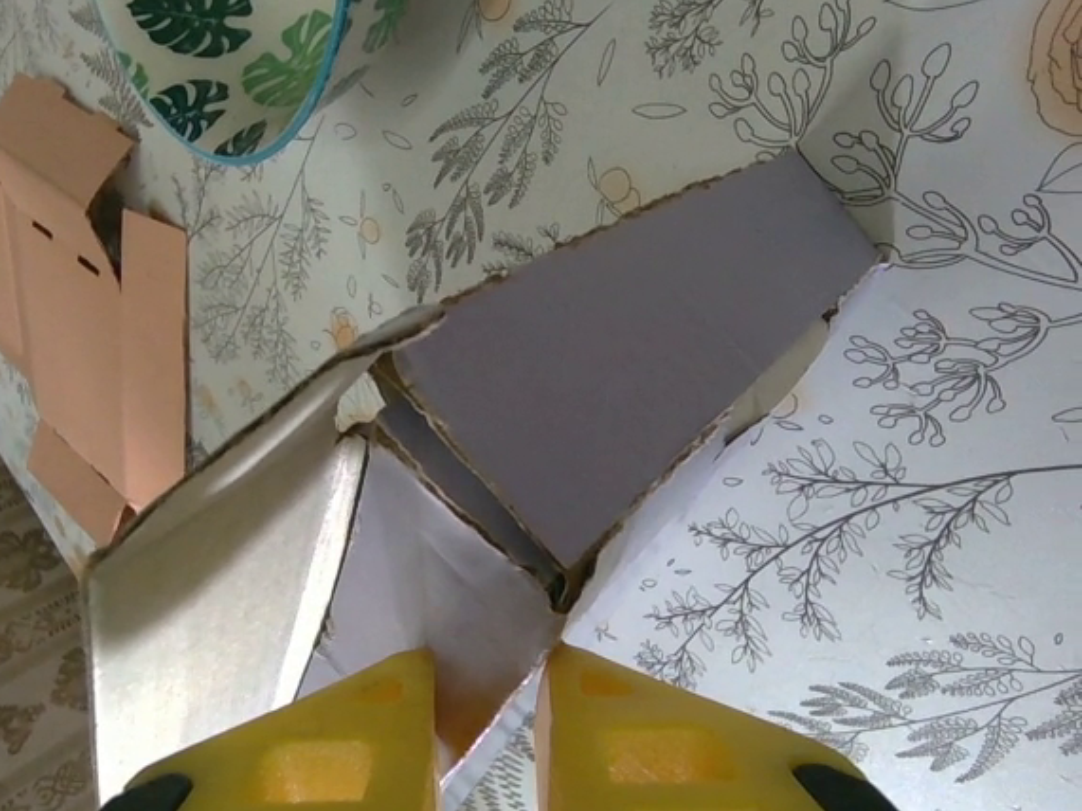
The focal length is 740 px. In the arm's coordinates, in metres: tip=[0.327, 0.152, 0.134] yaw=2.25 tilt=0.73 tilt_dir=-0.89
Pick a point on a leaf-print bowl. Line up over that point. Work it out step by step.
Leaf-print bowl: pixel (234, 44)
Going straight down, the gripper lands at: (490, 690)
Error right in the image ≈ -0.184 m
Error up in the image ≈ 0.079 m
Image right, in the arm's axes = (cos(yaw), sin(yaw)) = (cos(2.25), sin(2.25)) = (-0.628, 0.778)
Image up, in the arm's axes = (-sin(yaw), cos(yaw)) = (-0.778, -0.628)
Move = error right · image right + error up · image up = -0.184 · (-0.628, 0.778) + 0.079 · (-0.778, -0.628) = (0.054, -0.193) m
Goal = tip + move = (0.327, 0.152) + (0.054, -0.193) = (0.381, -0.041) m
Distance to move = √(0.054² + (-0.193)²) = 0.200 m
Lined up already (within 0.02 m)? 0.200 ≥ 0.02, so no
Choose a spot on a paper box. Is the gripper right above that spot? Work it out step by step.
Paper box: pixel (317, 552)
Going straight down, the gripper lands at: (490, 690)
Error right in the image ≈ -0.022 m
Error up in the image ≈ 0.016 m
Image right, in the arm's axes = (cos(yaw), sin(yaw)) = (cos(2.25), sin(2.25)) = (-0.628, 0.778)
Image up, in the arm's axes = (-sin(yaw), cos(yaw)) = (-0.778, -0.628)
Move = error right · image right + error up · image up = -0.022 · (-0.628, 0.778) + 0.016 · (-0.778, -0.628) = (0.001, -0.027) m
Goal = tip + move = (0.327, 0.152) + (0.001, -0.027) = (0.328, 0.125) m
Distance to move = √(0.001² + (-0.027)²) = 0.027 m
Lined up (within 0.02 m)? 0.027 ≥ 0.02, so no
